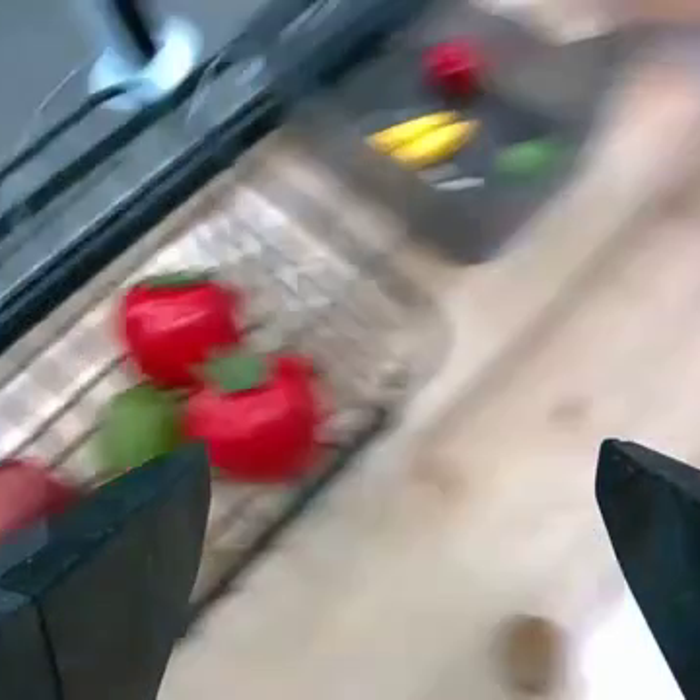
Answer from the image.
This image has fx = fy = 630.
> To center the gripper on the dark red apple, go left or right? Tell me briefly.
Looks like left.
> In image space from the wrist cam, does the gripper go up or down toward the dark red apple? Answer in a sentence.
Move the hand down.
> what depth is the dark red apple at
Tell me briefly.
Approximately 29.8cm.
